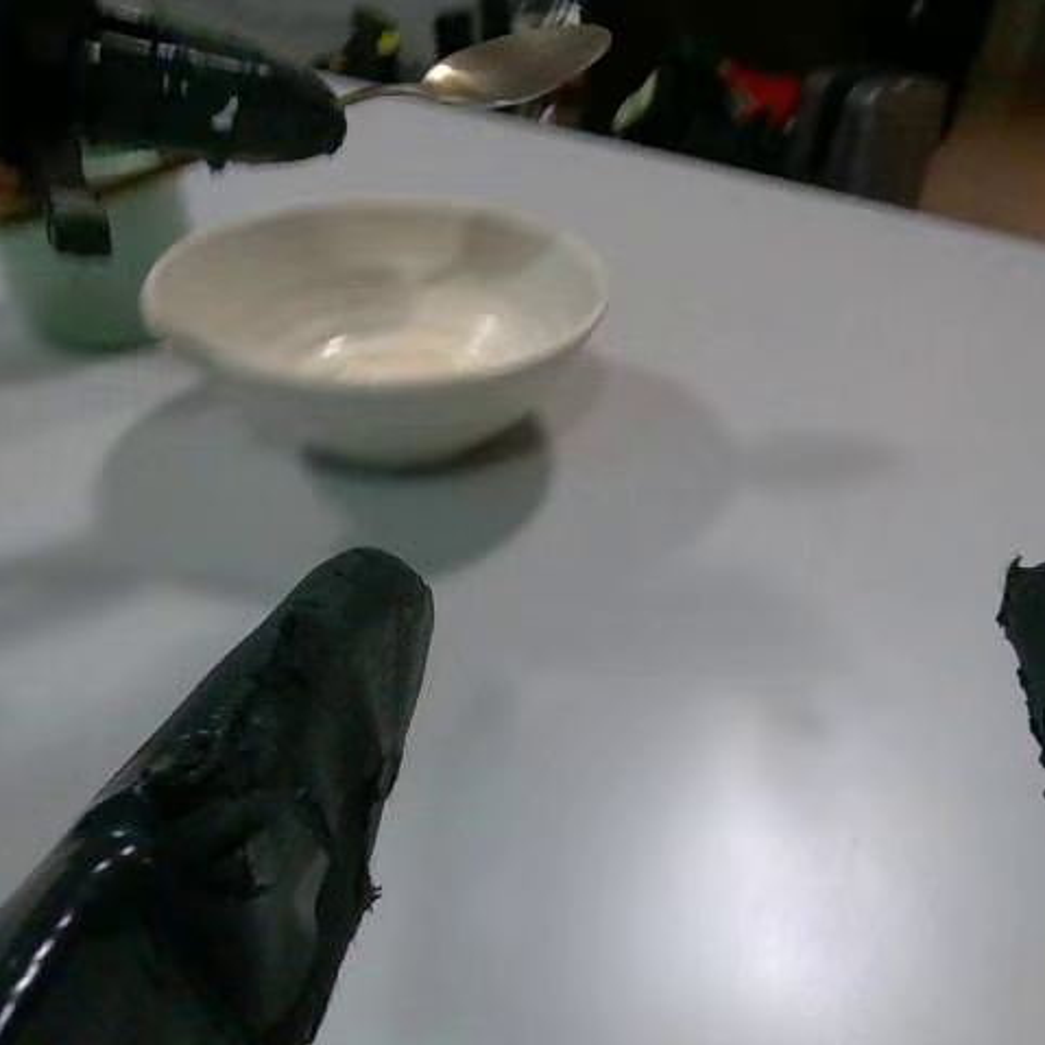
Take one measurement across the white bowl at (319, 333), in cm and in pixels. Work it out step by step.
True size: about 13.8 cm
Endpoints: (155, 333), (590, 333)
Apparent size = 590 - 155 = 435 px
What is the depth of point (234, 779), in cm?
6.3
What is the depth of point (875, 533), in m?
0.319
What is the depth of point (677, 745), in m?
0.240
